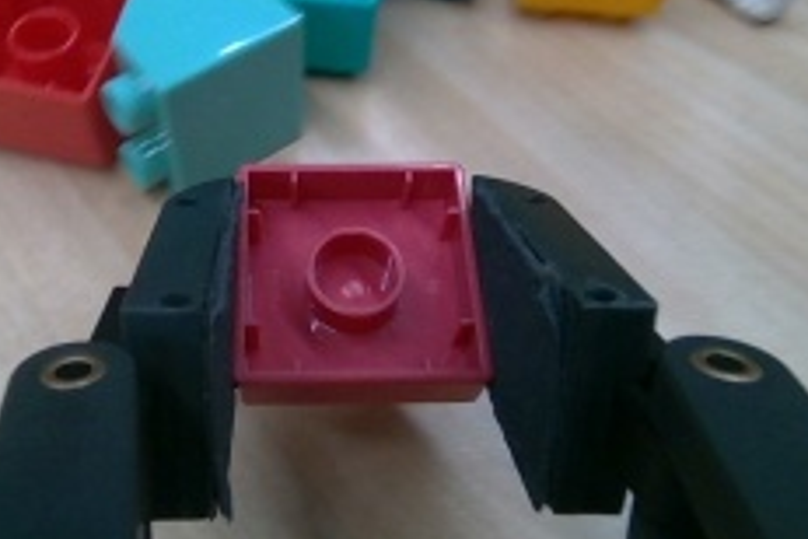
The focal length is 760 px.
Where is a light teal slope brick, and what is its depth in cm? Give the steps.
Location: (204, 96)
Edge pixels: (120, 61), (302, 61)
Span in pixels = 302 − 120 = 182 px
Real span ≈ 3.2 cm
Distance from the camera = focal length × real span / span in pixels = 760 × 3.2 / 182 = 13.4 cm
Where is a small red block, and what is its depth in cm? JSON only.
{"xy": [19, 71], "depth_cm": 14.1}
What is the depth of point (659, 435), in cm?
6.5
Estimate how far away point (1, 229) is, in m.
0.141
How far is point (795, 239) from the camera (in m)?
0.141
